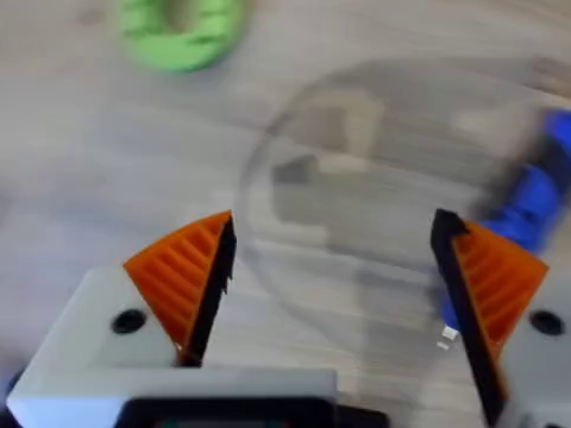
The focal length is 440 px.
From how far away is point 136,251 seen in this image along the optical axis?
0.408 meters

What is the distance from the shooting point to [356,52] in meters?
0.348

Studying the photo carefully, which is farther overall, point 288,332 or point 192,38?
point 288,332

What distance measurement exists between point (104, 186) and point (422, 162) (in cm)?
27.7

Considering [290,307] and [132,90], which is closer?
[132,90]

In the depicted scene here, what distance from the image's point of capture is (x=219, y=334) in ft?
1.386

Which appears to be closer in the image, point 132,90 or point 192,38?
point 192,38

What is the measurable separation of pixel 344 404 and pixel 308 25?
1.170 ft

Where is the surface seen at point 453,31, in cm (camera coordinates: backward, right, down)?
(-33.7, 13.5, -14.7)

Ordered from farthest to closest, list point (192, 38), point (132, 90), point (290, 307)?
point (290, 307) → point (132, 90) → point (192, 38)

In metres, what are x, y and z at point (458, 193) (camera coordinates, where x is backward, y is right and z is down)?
(-0.371, 0.153, -0.018)

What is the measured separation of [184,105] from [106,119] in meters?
0.068

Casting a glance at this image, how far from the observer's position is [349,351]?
1.372ft

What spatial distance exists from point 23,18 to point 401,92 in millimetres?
309

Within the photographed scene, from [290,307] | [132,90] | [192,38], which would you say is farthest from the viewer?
[290,307]

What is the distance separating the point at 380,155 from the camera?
368mm

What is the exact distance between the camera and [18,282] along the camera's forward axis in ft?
1.386

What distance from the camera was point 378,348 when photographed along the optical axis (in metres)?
0.415

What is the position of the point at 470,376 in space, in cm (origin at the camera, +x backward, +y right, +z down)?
(-41.7, 18.3, 16.1)

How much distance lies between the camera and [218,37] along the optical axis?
13.24 inches

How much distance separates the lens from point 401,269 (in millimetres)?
393

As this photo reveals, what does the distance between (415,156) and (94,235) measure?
0.293 meters

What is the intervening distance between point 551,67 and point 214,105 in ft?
0.919
